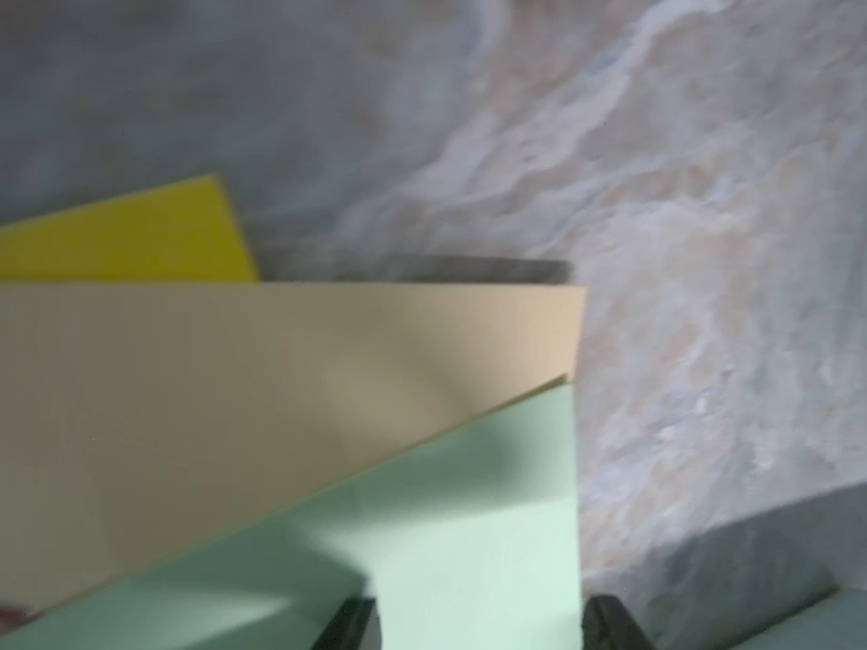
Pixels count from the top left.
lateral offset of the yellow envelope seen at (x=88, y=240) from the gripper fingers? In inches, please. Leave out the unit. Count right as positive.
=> -2.2
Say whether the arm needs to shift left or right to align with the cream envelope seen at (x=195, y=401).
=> left
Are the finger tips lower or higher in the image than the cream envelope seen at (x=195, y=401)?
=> lower
